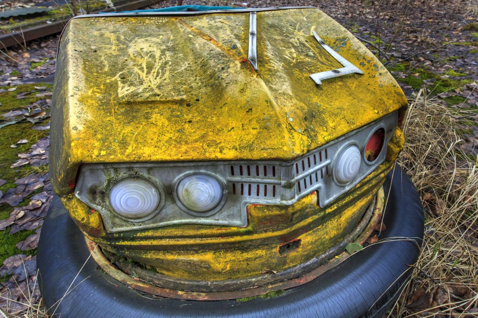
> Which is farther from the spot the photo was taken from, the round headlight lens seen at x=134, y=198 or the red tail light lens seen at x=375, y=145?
the red tail light lens
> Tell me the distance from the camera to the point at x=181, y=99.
I'd say 96cm.
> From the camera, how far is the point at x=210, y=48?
I'd say 108cm.
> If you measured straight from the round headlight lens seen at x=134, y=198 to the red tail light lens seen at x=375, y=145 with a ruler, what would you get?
It's about 66cm.
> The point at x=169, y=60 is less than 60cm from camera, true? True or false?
false
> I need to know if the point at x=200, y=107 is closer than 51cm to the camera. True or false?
false
